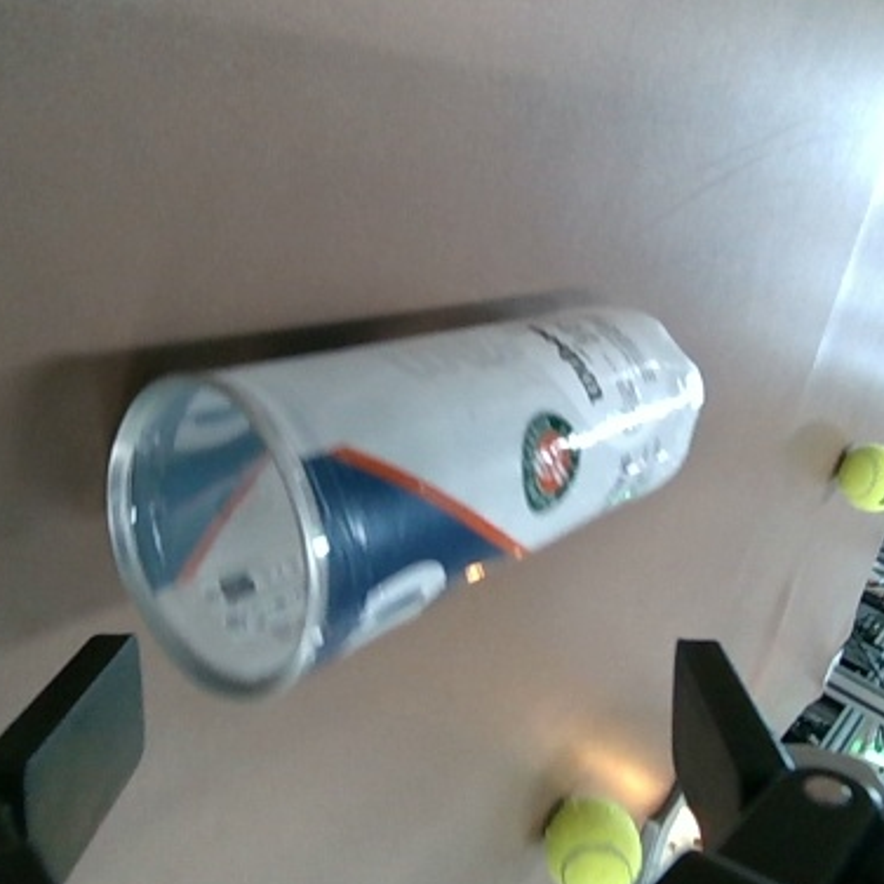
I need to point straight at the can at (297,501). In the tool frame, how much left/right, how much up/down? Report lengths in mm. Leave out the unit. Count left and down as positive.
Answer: [+26, -26]
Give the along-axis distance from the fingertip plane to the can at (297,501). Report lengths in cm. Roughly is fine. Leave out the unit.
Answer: 3
